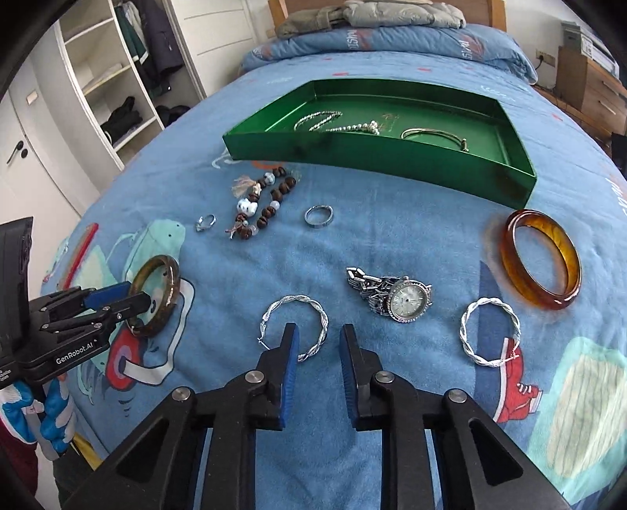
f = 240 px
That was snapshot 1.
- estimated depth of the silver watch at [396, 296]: 12cm
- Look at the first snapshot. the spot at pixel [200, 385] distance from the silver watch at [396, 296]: 13cm
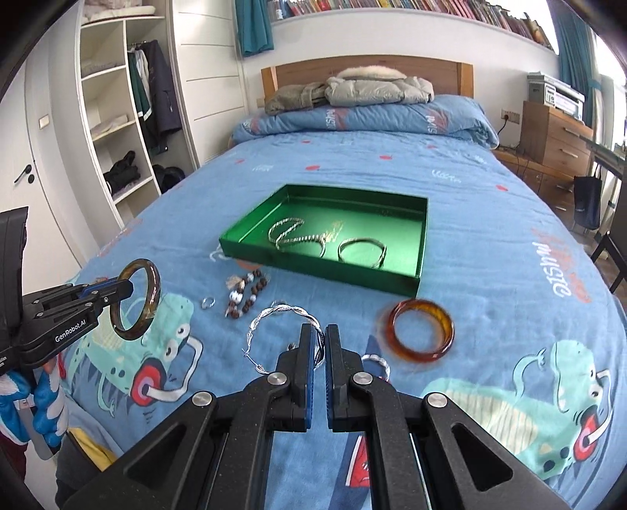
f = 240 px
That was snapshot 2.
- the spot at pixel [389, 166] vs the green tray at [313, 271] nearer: the green tray at [313, 271]
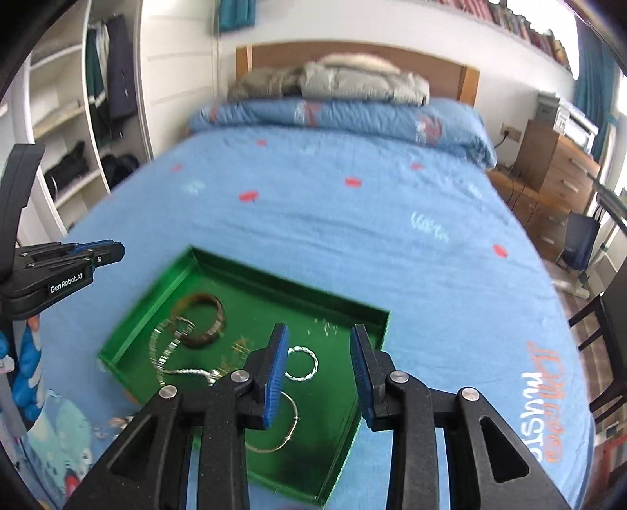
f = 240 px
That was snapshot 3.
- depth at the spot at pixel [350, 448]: 16cm
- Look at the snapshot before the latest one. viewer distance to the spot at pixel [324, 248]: 35cm
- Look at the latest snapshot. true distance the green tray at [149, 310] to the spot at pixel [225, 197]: 32cm
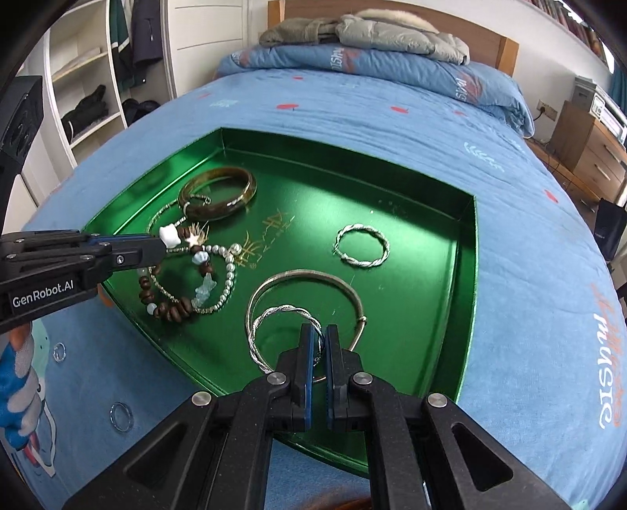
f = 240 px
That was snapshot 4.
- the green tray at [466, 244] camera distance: 16cm
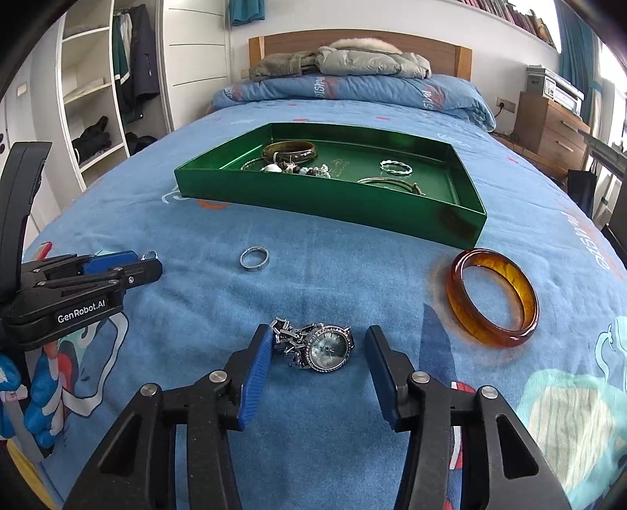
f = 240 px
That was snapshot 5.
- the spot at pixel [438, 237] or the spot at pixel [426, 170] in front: the spot at pixel [438, 237]
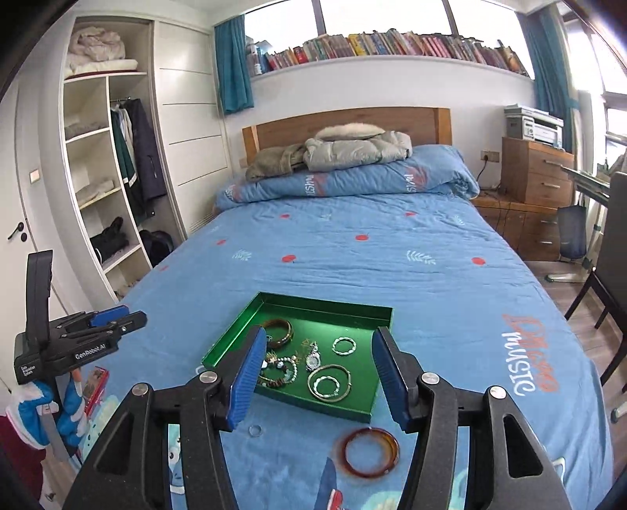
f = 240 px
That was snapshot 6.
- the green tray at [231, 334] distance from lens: 44cm
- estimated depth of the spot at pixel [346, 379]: 35cm
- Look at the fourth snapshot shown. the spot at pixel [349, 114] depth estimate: 38cm
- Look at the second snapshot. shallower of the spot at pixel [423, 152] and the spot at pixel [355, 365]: the spot at pixel [355, 365]
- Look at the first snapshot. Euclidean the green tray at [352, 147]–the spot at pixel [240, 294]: 14cm
